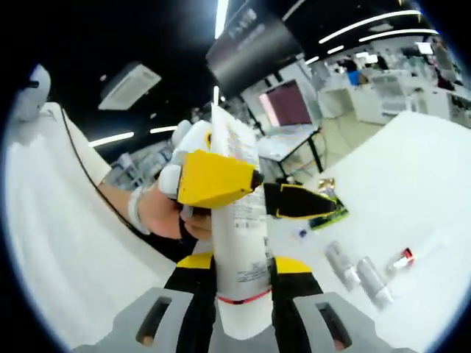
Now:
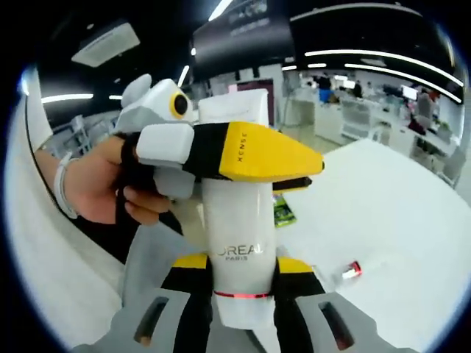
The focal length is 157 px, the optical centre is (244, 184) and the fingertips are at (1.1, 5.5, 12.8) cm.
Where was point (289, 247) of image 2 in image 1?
[343, 242]
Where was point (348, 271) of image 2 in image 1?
[400, 259]
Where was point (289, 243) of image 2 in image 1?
[342, 238]
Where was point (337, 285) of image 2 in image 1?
[391, 276]
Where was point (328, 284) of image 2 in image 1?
[381, 276]
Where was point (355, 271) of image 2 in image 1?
[406, 258]
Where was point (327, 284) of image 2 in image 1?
[381, 276]
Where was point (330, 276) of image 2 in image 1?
[383, 267]
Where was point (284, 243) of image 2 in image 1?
[338, 238]
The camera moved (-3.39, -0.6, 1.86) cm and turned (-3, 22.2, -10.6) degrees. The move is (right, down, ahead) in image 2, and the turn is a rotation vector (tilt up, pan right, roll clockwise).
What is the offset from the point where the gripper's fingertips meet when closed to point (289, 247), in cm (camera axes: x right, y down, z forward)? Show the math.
Same point in image 1: (343, 242)
Lens distortion: too large to triangulate
Estimated depth ≈ 34.9 cm
Right of the camera ≈ 10.9 cm
Down from the camera ≈ 15.4 cm
Offset = (right, down, depth) − fingertips = (10.9, 15.4, 34.9) − (1.1, 5.5, 12.8) = (9.8, 9.9, 22.1) cm
If I closed now, would that point be between the fingertips? no
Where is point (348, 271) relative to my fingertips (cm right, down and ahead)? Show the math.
Same point in image 1: (400, 259)
Lens distortion: too large to triangulate
Estimated depth ≈ 23.5 cm
Right of the camera ≈ 21.6 cm
Down from the camera ≈ 18.1 cm
Offset = (right, down, depth) − fingertips = (21.6, 18.1, 23.5) − (1.1, 5.5, 12.8) = (20.5, 12.6, 10.7) cm
If I closed now, would that point be between the fingertips? no
